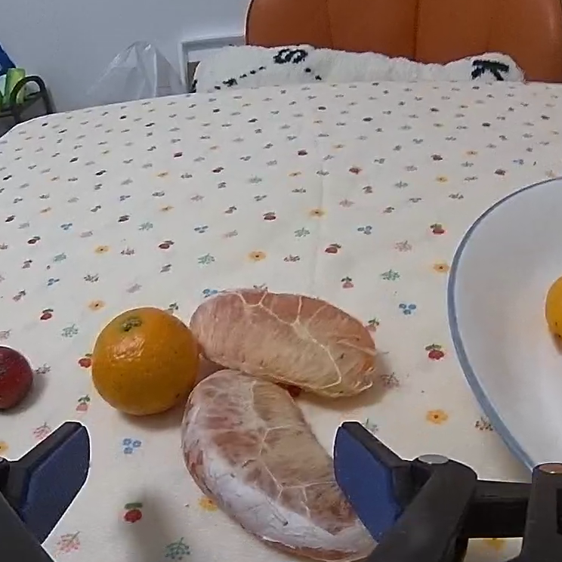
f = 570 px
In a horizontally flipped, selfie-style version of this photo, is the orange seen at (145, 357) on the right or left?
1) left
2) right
2) right

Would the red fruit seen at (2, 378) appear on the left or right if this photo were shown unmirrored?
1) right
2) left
2) left

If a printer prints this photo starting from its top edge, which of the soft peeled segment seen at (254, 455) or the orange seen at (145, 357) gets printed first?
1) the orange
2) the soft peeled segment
1) the orange

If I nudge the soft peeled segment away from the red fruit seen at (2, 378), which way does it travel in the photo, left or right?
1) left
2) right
2) right

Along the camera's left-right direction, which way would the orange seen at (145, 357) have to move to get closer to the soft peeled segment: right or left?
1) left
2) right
2) right

